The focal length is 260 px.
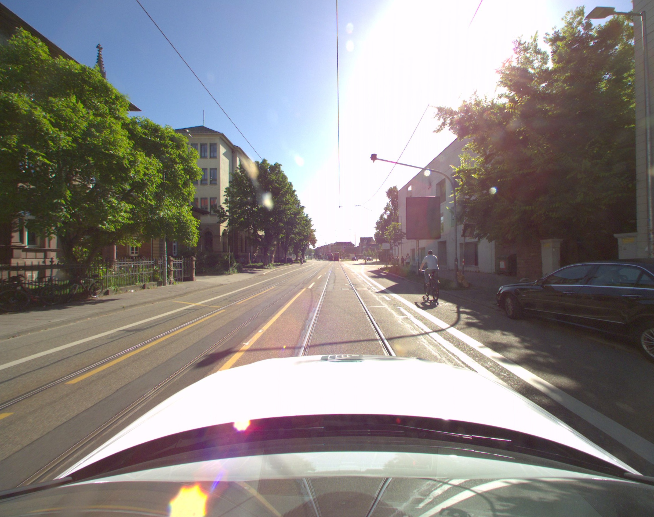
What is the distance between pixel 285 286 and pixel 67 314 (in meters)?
8.59

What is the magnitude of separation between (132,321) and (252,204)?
29947 mm

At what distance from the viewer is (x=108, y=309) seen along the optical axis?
9014 millimetres

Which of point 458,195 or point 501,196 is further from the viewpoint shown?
point 458,195

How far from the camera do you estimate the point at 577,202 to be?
920 centimetres

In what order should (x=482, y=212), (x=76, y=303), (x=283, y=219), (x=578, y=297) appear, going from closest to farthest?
(x=578, y=297) → (x=76, y=303) → (x=482, y=212) → (x=283, y=219)

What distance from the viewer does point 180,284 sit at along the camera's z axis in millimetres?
16611

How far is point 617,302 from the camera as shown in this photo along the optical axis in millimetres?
3904

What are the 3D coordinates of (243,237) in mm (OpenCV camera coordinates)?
(-14449, -3621, 46266)

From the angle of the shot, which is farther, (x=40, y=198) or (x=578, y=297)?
(x=40, y=198)

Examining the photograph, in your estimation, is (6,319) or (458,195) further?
(458,195)

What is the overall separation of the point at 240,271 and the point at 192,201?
13.3 meters

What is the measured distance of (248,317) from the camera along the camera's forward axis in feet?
22.6

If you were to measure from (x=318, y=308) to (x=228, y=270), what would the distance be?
68.5ft

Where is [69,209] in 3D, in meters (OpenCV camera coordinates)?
(-8.32, -1.57, 8.81)

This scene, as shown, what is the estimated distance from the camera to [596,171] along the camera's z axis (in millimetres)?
8129

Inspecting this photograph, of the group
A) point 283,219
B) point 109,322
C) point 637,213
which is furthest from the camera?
point 283,219

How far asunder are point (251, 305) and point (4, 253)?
12.2 m

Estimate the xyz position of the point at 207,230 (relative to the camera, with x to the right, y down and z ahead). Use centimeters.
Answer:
(-1725, -399, 3867)

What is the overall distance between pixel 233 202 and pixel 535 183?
34.8 meters

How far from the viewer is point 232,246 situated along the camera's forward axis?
141 feet

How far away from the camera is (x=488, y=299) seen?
8.97 meters

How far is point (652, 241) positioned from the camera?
24.3ft
